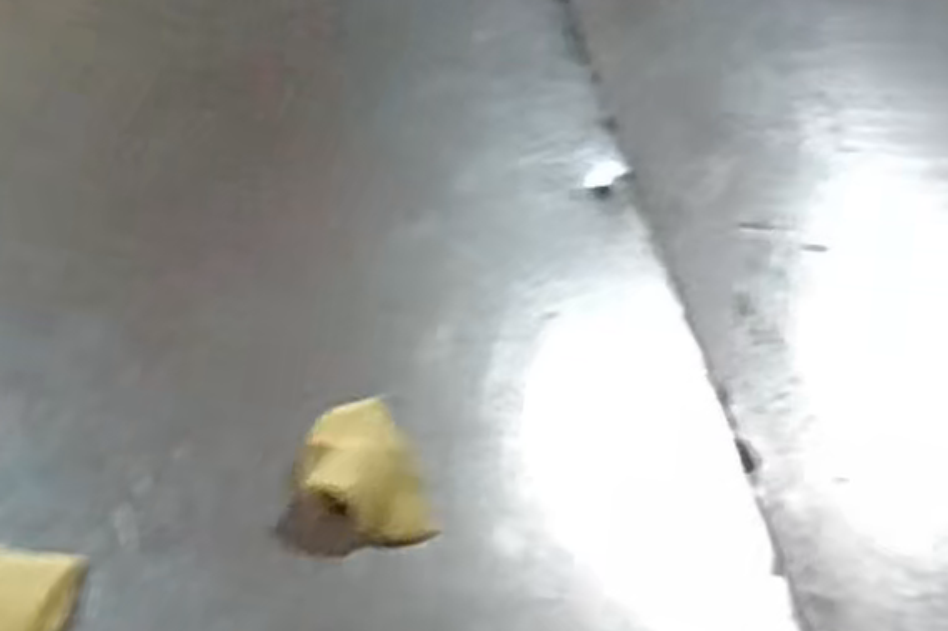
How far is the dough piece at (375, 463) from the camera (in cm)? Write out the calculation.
Edge pixels: (340, 404), (388, 547)
Real span ≈ 6.5 cm
Apparent span = √((388 − 340)² + (547 − 404)²) = 151 px
Focal length ≈ 1180 px
Distance from the camera = focal length × real span ÷ apparent span = 1180 × 6.5 ÷ 151 = 50.8 cm
